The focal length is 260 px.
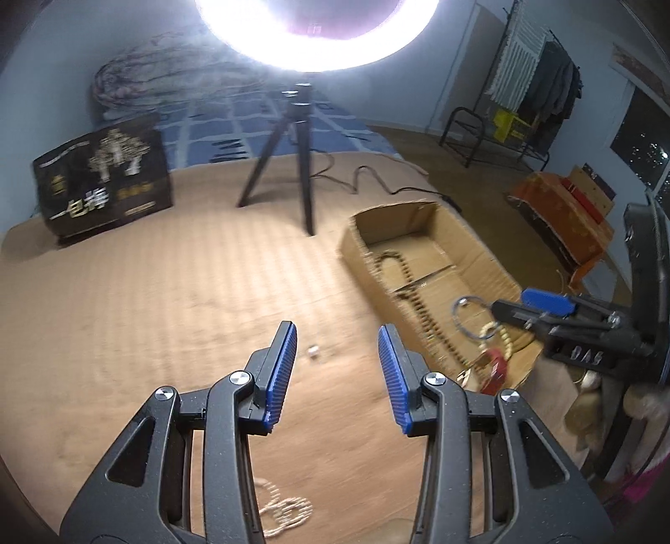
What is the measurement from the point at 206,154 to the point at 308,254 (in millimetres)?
365

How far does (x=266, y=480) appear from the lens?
156 millimetres

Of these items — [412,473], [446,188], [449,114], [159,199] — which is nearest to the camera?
[412,473]

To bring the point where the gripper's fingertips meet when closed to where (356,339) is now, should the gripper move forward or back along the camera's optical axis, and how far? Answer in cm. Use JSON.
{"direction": "forward", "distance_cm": 13.5}

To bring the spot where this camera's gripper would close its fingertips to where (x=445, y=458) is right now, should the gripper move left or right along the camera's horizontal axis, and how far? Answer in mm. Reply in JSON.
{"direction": "right", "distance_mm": 27}

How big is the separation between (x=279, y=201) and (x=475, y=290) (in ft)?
1.07

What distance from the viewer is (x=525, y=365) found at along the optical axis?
21.8 cm

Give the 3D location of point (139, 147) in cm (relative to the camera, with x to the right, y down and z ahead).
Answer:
(-27.2, -16.2, 25.2)

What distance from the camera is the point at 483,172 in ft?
5.29

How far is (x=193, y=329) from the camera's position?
9.14 inches

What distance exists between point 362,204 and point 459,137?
217.6cm

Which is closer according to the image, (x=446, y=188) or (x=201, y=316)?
(x=201, y=316)

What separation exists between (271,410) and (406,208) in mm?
321

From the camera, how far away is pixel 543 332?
0.384 feet

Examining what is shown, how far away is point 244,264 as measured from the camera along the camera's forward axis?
30.0cm

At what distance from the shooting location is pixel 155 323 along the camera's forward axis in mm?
224

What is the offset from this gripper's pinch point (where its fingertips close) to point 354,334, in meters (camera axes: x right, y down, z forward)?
(0.020, 0.041, 0.139)

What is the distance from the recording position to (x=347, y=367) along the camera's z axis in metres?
0.24

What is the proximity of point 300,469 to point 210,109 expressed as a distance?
3.070 ft

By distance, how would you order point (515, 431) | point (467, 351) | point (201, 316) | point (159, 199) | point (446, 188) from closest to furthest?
point (515, 431)
point (201, 316)
point (467, 351)
point (159, 199)
point (446, 188)

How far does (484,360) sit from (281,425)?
217mm

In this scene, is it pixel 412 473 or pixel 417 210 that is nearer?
pixel 412 473

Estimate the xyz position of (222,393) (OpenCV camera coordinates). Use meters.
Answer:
(-0.036, 0.041, 0.068)

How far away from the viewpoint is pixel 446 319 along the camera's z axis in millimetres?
298

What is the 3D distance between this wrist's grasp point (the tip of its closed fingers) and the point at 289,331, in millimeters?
30

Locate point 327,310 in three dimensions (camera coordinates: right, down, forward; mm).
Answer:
(-9, 52, 283)
